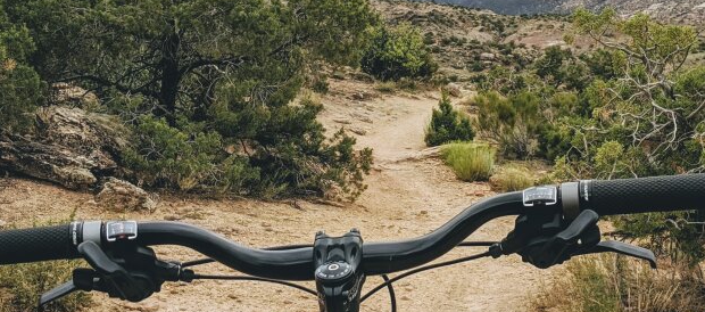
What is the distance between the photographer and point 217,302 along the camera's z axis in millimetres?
6007

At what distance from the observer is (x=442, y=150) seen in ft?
45.6

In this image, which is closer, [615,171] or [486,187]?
[615,171]

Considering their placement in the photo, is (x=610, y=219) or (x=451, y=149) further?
(x=451, y=149)

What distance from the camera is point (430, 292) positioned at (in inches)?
265

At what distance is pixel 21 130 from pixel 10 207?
1330 mm

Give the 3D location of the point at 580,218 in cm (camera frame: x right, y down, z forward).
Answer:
(44, 12, 142)

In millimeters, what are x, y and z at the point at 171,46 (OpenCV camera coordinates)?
(-2174, -1317, 9608)

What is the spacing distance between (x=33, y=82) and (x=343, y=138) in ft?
13.1

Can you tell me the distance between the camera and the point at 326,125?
1718 cm

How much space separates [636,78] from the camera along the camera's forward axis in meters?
5.65

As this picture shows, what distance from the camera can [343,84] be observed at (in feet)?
77.2

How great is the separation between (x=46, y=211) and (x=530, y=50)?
35.4 m

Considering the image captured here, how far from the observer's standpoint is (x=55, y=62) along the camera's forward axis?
9.15m

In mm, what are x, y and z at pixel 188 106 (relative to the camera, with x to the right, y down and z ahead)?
(-2053, -612, 9942)

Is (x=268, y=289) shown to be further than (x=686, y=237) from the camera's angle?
Yes

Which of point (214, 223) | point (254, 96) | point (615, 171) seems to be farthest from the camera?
point (254, 96)

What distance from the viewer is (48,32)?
885 cm

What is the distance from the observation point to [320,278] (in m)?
1.35

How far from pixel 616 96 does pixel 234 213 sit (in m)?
4.70

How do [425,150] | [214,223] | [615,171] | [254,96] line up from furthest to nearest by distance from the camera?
[425,150] → [254,96] → [214,223] → [615,171]

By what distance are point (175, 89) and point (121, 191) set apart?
2.13m

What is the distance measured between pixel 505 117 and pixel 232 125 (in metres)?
7.51
